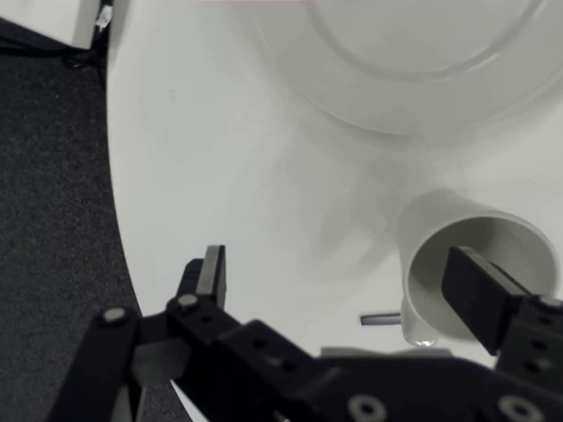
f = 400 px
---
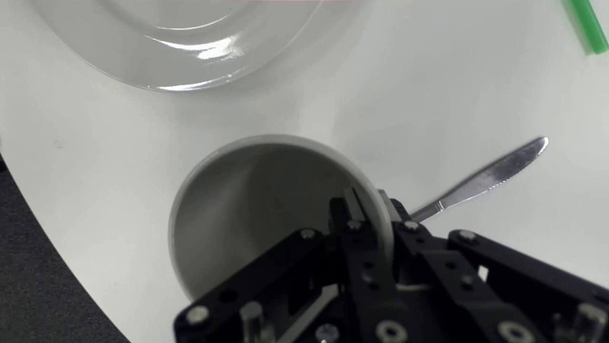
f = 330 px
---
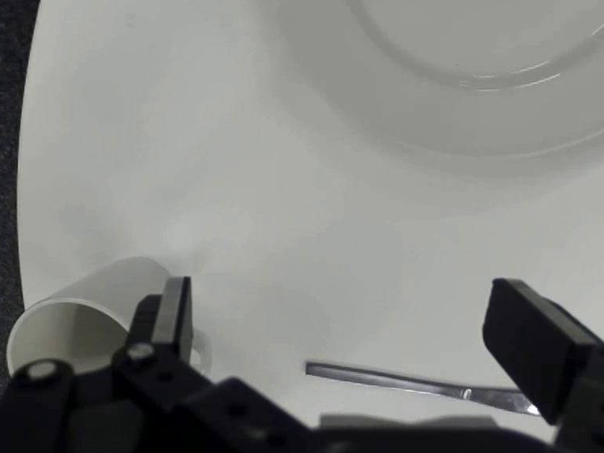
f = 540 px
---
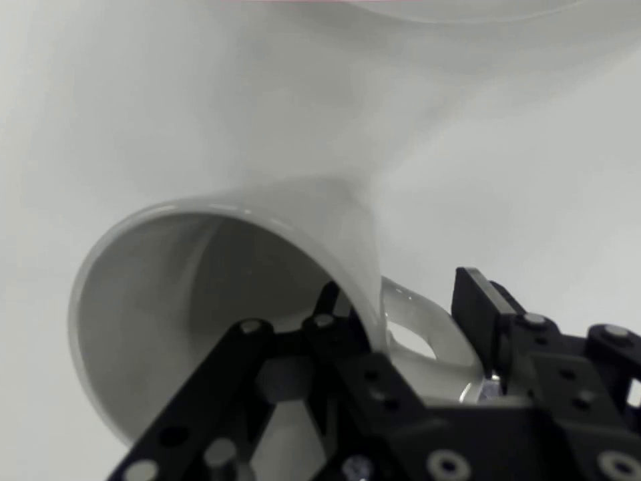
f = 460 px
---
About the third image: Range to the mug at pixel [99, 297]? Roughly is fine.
around 294 millimeters
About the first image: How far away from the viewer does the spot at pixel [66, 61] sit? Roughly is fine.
around 1074 millimeters
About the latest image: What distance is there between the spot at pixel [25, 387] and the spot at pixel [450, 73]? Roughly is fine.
around 294 millimeters
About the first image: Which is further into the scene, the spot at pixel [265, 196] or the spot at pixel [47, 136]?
the spot at pixel [47, 136]
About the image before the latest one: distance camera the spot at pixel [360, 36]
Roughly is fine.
around 324 millimeters
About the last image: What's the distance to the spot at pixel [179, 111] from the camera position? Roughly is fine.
around 210 millimeters
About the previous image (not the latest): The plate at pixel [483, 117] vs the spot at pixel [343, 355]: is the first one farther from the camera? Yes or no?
no
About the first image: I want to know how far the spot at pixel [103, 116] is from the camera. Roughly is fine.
around 1112 millimeters
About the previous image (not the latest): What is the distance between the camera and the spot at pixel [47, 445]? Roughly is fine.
around 82 millimeters
